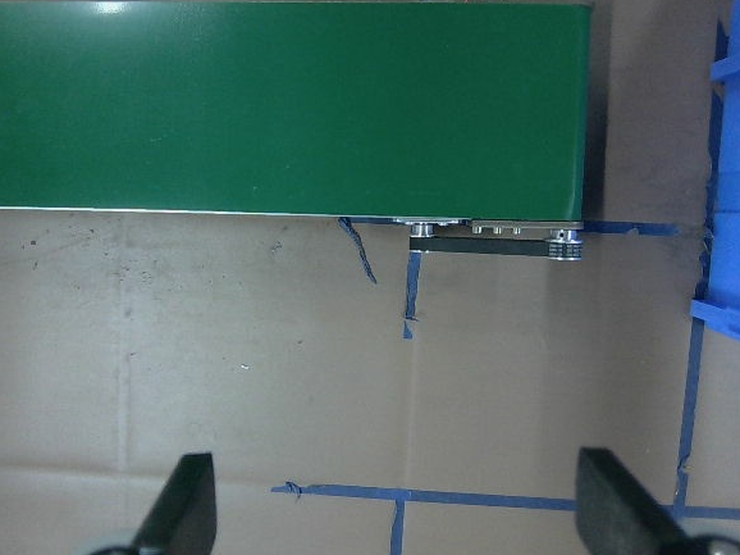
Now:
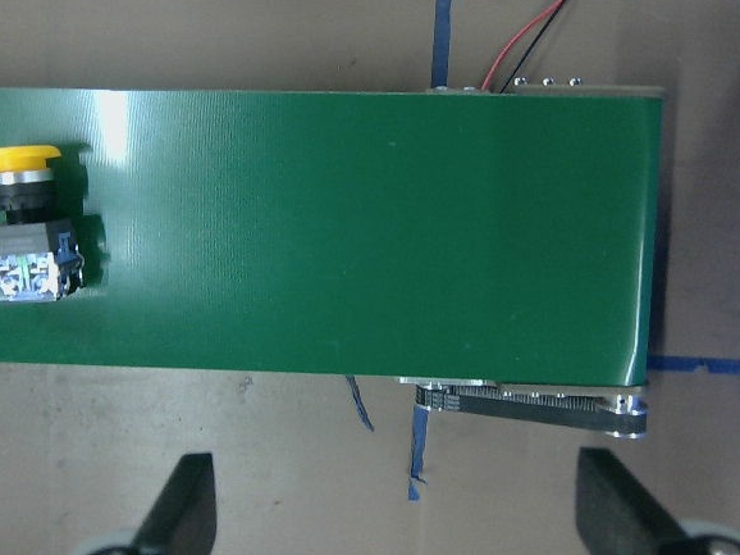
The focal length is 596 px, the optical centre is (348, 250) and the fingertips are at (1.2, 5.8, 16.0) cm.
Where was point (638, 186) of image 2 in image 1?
[573, 69]
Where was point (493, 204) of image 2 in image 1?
[459, 83]
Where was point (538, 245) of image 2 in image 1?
[496, 113]
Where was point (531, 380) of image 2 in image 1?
[495, 216]
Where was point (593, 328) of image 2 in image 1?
[540, 177]
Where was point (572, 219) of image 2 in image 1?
[522, 94]
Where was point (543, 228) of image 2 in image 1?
[499, 101]
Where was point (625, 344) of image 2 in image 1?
[564, 189]
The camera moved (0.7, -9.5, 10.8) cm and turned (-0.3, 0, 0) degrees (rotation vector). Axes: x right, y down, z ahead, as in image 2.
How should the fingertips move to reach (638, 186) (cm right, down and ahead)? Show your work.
Same point in image 1: (573, 69)
Lens distortion: small
Corrected for the turn = (573, 69) rotated by (0.3, 0, 0) degrees = (573, 66)
Disparity in y = 66 - 186 = -120 px
Pixels from centre = 66 - 250 = -184 px
Depth = (focal length * move down - pixels from centre * move ahead) / disparity = (596 * (-9.5) - (-184) * 10.8) / (-120) = (-5662 - (-1987.2)) / (-120) = -3674.8 / (-120) = 30.6 cm
Right of the camera = (x - centre x) * depth / focal length = (638 - 348) * 30.6 / 596 = 14.9 cm
Down from the camera = (y - centre y) * depth / focal length = (186 - 250) * 30.6 / 596 = -3.3 cm
Offset = (right, down, depth) - fingertips = (14.9, -3.3, 30.6) - (1.2, 5.8, 16.0) = (13.7, -9.1, 14.6) cm
Between the fingers? no
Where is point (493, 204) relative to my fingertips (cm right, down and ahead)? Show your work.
Same point in image 1: (459, 83)
Lens distortion: small
Corrected for the turn = (459, 83) rotated by (0.3, 0, 0) degrees = (459, 80)
Disparity in y = 80 - 204 = -124 px
Pixels from centre = 80 - 250 = -170 px
Depth = (focal length * move down - pixels from centre * move ahead) / disparity = (596 * (-9.5) - (-170) * 10.8) / (-124) = (-5662 - (-1836)) / (-124) = -3826 / (-124) = 30.9 cm
Right of the camera = (x - centre x) * depth / focal length = (493 - 348) * 30.9 / 596 = 7.5 cm
Down from the camera = (y - centre y) * depth / focal length = (204 - 250) * 30.9 / 596 = -2.4 cm
Offset = (right, down, depth) - fingertips = (7.5, -2.4, 30.9) - (1.2, 5.8, 16.0) = (6.3, -8.2, 14.9) cm
Between the fingers? no
